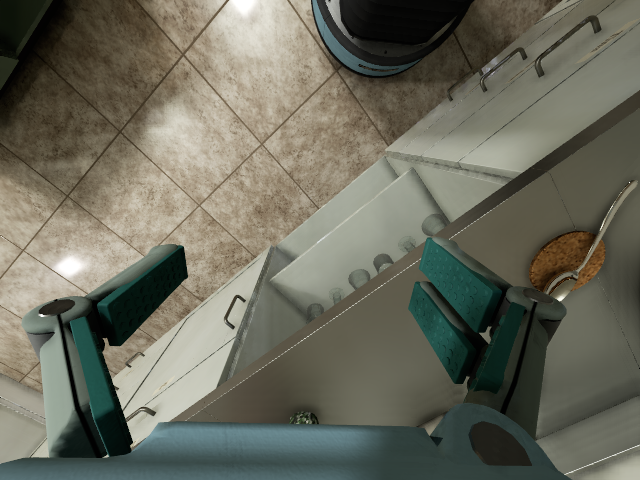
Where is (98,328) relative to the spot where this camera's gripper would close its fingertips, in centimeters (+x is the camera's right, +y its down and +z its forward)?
(-6.5, 1.5, -4.8)

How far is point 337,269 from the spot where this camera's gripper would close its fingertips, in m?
0.772

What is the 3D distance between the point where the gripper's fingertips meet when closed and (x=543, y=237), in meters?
0.374

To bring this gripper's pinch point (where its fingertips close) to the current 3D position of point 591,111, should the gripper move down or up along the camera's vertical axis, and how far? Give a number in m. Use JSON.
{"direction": "up", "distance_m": 0.195}

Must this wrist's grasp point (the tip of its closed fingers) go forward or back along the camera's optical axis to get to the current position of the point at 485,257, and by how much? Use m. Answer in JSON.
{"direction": "forward", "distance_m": 0.215}

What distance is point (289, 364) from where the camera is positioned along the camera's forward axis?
0.411 m

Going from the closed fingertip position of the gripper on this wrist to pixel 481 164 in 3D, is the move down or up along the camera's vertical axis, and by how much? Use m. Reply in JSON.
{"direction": "up", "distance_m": 0.149}

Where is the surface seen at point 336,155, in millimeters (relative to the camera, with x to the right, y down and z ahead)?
(75, -386, 1122)

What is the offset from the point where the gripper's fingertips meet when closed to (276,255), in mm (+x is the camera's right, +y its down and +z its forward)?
(-187, 55, 975)

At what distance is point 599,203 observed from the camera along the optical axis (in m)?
0.318

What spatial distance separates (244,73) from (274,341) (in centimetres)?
102.1

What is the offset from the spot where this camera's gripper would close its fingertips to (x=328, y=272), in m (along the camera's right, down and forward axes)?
(0.039, 0.104, 0.767)

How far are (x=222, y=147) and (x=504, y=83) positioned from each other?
1.024 meters

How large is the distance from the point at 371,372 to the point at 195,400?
0.380m

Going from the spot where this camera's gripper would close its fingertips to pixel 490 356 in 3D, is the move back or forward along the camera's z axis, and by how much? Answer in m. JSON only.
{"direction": "back", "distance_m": 0.075}

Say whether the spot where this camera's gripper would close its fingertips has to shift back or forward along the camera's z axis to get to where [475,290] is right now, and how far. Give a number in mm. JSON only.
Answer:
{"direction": "back", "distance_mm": 42}

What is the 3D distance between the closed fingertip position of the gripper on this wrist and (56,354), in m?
0.090

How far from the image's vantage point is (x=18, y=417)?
1.521 m

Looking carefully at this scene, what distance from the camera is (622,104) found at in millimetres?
298

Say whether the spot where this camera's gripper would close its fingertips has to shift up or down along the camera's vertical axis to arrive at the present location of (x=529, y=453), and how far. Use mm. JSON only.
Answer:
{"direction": "down", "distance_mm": 17}
